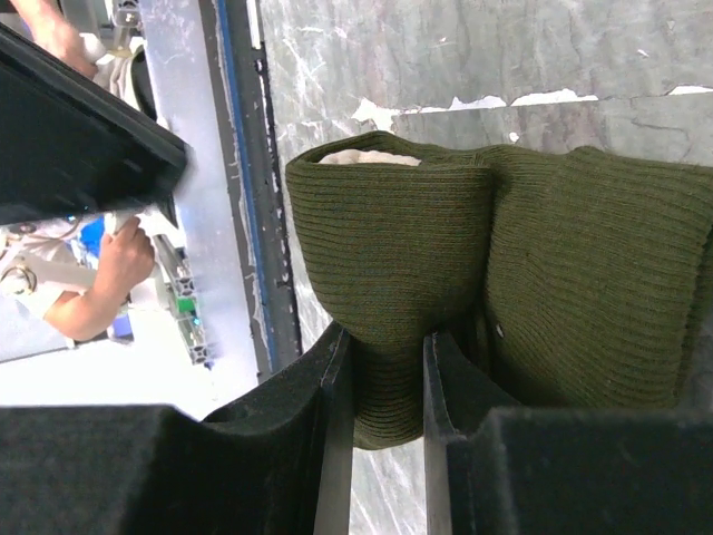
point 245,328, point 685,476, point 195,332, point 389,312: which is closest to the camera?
point 685,476

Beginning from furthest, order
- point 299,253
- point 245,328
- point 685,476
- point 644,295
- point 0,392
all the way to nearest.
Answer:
point 0,392 > point 245,328 > point 299,253 > point 644,295 > point 685,476

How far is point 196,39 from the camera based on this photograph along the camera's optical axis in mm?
401

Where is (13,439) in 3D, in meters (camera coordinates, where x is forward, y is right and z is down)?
(0.035, -0.023, 0.012)

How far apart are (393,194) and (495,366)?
2.04 inches

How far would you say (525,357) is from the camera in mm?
112

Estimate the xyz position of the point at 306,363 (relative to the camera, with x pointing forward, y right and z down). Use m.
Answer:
(0.103, -0.010, 0.020)

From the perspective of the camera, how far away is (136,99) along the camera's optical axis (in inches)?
38.59

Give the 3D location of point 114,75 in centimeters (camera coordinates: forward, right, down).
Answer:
(107.0, -50.5, -40.4)

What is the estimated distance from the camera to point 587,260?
3.62 inches

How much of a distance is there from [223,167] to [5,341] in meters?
2.42

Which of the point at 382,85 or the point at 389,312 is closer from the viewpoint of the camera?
the point at 389,312

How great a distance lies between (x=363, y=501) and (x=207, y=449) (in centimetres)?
4.5

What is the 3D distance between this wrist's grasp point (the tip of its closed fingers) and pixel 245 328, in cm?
34.2

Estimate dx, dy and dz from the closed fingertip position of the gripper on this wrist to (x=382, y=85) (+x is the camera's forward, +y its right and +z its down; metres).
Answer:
(0.023, -0.002, -0.083)

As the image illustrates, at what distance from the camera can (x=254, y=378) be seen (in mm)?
486

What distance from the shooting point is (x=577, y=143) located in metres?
0.10

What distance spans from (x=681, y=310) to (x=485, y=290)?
4.9 cm

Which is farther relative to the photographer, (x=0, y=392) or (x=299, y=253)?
(x=0, y=392)

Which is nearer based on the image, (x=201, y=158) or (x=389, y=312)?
(x=389, y=312)

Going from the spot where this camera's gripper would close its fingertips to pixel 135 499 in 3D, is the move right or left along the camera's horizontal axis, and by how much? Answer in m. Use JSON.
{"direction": "left", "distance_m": 0.025}

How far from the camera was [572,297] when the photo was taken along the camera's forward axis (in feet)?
0.32

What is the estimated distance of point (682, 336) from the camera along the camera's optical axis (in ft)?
0.27

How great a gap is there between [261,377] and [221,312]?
0.547 feet

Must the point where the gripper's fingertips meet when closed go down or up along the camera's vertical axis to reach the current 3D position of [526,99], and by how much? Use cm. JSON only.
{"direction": "up", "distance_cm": 5.9}

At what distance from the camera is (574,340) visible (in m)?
0.10

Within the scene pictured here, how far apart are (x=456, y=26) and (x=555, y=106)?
4.3cm
